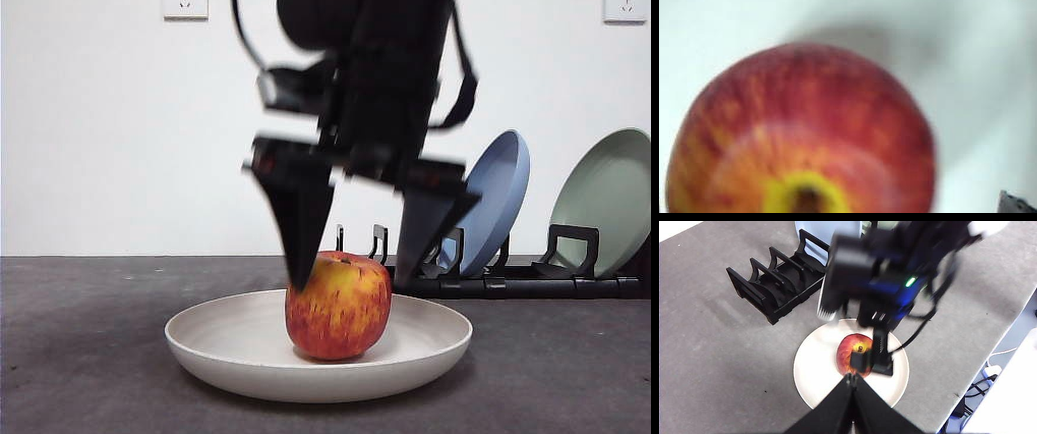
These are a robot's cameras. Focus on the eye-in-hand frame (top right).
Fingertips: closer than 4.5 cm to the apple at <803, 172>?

Yes.

